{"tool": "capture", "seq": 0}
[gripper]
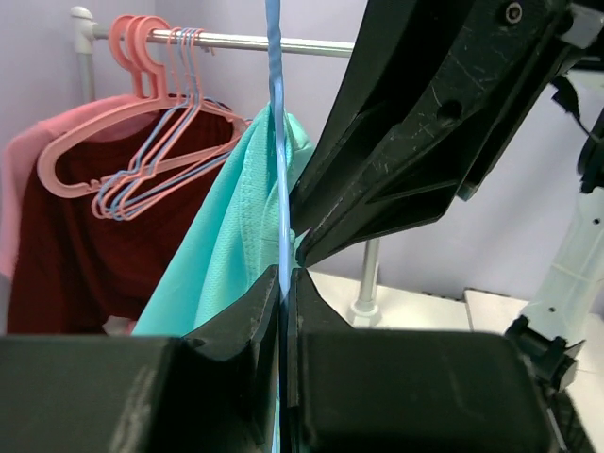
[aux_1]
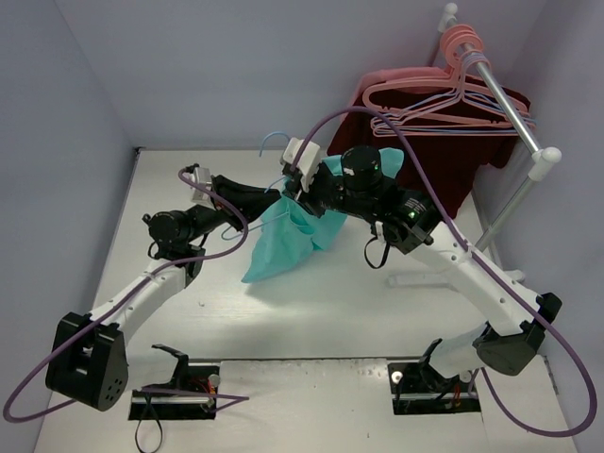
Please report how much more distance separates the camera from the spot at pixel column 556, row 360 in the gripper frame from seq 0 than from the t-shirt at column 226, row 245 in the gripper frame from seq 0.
0.270m
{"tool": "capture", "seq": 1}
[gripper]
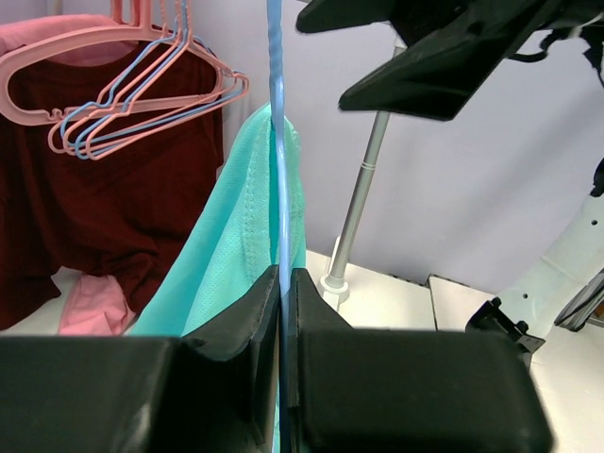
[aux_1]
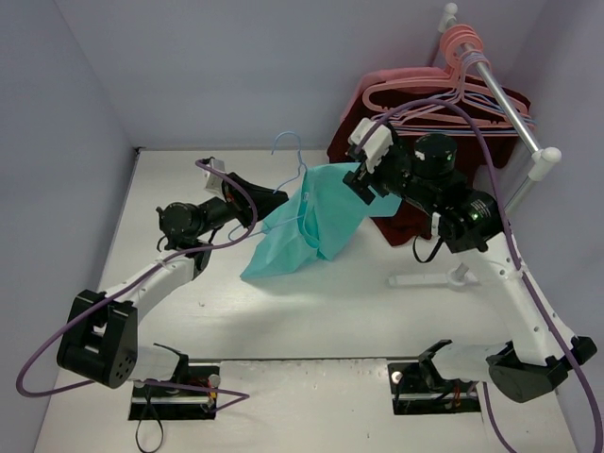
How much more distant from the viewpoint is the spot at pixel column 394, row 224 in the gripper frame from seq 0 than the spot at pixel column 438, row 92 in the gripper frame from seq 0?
0.041m
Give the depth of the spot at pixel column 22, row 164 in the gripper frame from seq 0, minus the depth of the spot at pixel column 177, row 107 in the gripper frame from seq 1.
-0.166m
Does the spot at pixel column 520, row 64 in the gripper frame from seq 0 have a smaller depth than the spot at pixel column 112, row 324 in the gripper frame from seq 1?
Yep
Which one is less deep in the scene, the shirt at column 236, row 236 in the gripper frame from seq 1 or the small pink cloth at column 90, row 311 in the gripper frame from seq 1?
The shirt
